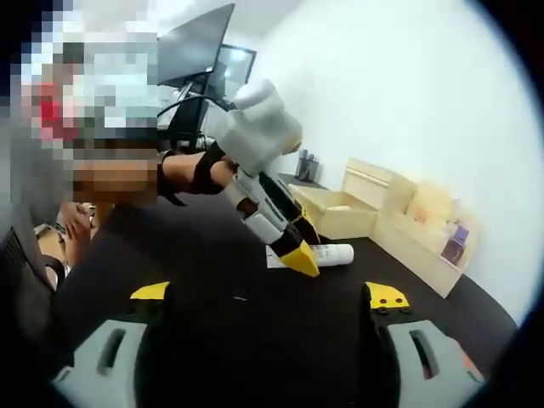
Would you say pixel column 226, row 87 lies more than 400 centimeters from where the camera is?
no
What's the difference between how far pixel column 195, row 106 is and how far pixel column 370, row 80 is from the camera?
I'd say 49 centimeters.
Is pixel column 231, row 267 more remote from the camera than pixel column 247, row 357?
yes
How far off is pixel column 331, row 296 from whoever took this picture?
17 centimeters, roughly.
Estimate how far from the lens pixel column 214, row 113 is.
About 228 centimeters from the camera.
